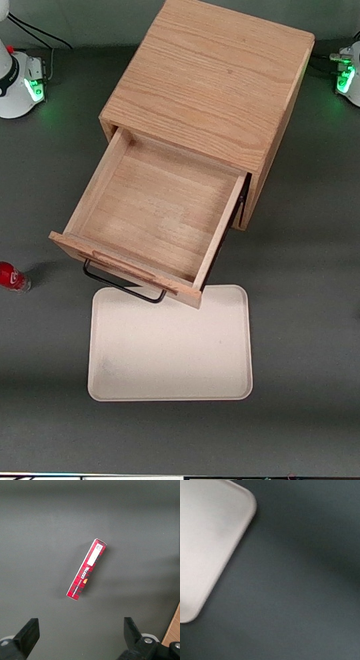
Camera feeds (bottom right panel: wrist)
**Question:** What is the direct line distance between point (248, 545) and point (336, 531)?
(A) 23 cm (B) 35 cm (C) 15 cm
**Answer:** C

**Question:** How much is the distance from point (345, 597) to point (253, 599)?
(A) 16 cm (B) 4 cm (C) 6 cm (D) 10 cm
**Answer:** A

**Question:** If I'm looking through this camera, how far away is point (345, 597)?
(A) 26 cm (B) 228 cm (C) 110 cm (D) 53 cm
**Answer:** D

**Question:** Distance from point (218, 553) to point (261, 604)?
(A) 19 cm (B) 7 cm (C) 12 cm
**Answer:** C

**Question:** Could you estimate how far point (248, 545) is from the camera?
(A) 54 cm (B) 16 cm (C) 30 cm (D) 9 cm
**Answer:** A

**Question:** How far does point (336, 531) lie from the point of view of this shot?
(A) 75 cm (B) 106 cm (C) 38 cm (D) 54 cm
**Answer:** D

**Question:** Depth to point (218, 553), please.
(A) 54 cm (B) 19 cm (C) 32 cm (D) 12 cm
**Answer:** A

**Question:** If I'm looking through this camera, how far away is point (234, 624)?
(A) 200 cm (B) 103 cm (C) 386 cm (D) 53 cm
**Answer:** D

